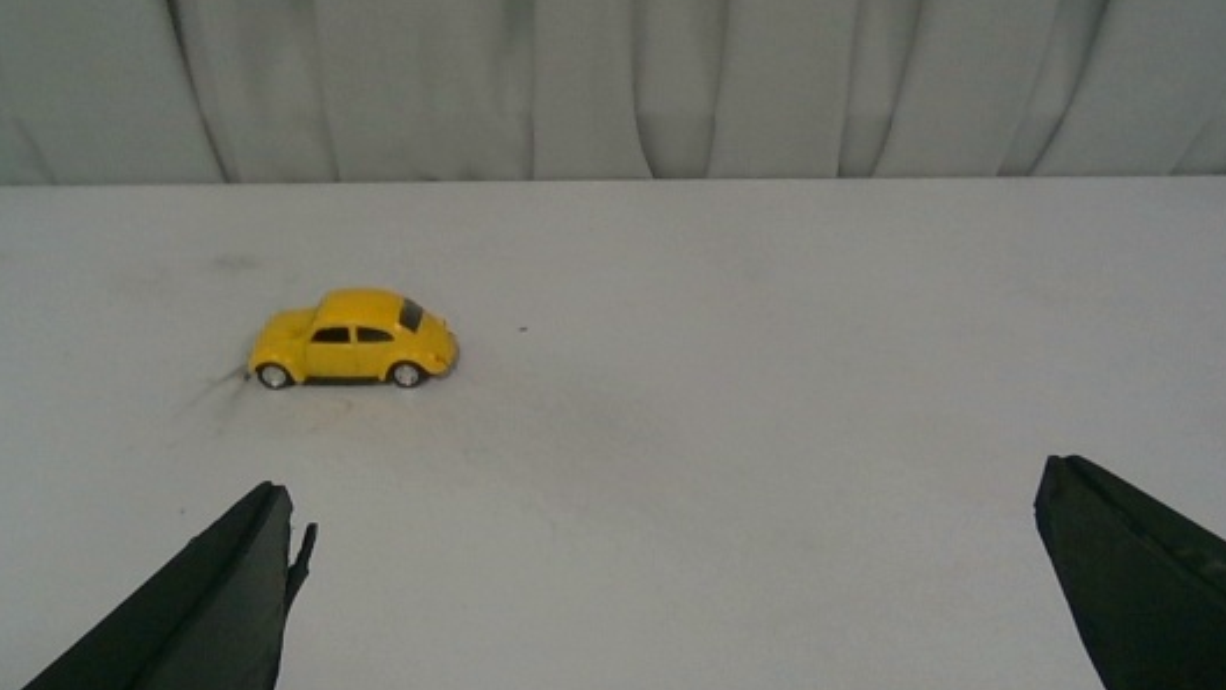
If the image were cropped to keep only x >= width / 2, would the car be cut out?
yes

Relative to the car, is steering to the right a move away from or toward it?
away from

